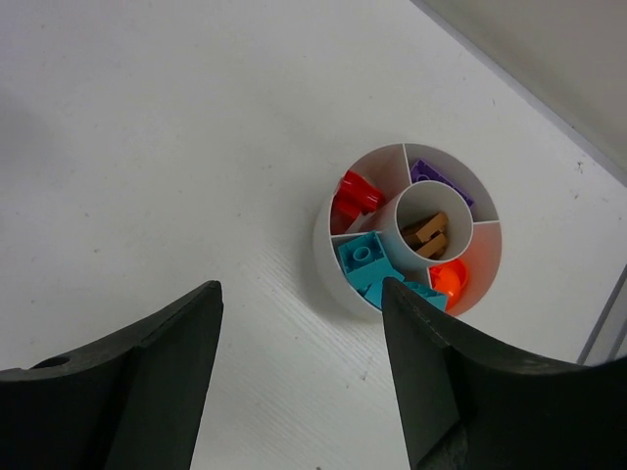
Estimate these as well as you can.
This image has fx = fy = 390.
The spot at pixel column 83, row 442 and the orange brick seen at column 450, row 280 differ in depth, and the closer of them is the spot at pixel column 83, row 442.
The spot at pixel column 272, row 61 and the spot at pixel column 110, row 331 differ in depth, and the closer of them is the spot at pixel column 110, row 331.
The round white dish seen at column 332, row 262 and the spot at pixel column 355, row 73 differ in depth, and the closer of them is the round white dish seen at column 332, row 262.
